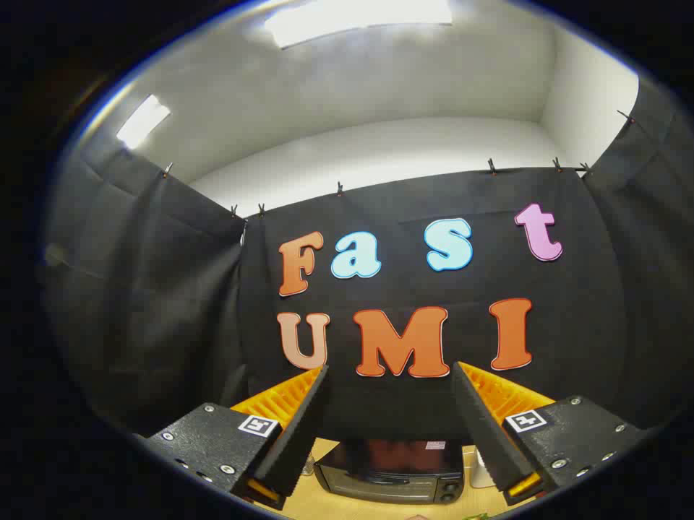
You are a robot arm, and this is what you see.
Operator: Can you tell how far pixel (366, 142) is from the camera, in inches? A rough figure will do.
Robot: 76 inches.
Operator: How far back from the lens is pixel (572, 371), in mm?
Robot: 448 millimeters.
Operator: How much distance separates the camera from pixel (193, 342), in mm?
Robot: 820 millimeters.
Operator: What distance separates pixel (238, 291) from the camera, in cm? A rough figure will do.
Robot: 113 centimeters.
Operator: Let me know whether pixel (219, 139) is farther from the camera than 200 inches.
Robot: No.
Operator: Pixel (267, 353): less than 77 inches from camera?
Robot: Yes.
